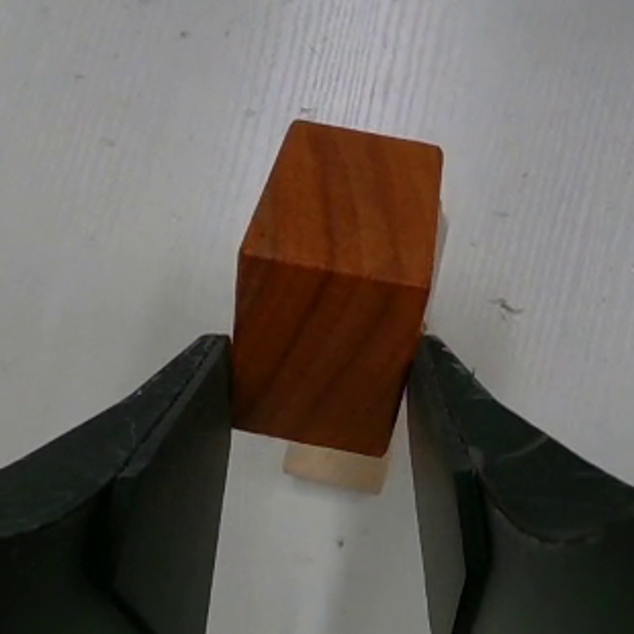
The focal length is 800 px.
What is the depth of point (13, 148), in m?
0.273
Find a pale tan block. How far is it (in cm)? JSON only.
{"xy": [338, 471], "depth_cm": 24.4}
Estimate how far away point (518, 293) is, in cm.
24.7
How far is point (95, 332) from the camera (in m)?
0.261
